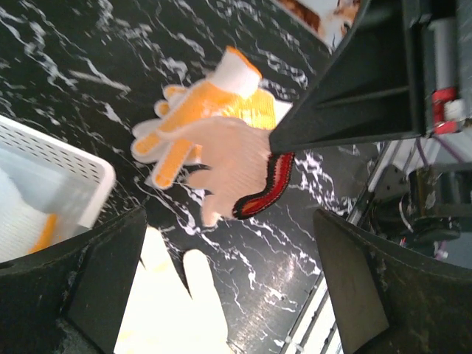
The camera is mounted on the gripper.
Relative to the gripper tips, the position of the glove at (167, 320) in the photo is lower.
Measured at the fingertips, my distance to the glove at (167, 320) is 231 millimetres.
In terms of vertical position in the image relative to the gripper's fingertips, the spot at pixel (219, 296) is further down.
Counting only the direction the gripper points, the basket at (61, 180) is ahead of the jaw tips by 134 millimetres.
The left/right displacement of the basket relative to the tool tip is 200 millimetres to the left.
